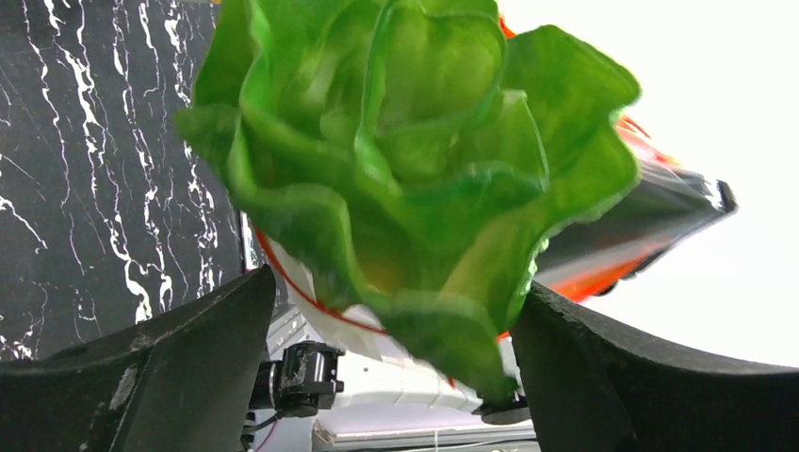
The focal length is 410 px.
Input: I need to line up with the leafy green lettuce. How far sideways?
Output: right 0.006 meters
